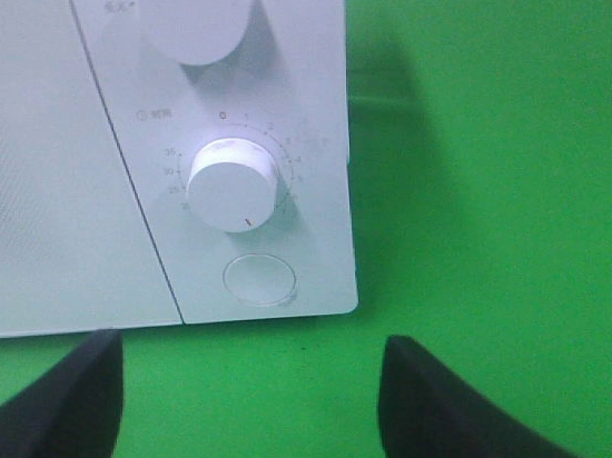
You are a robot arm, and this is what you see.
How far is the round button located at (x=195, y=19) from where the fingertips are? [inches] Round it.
5 inches
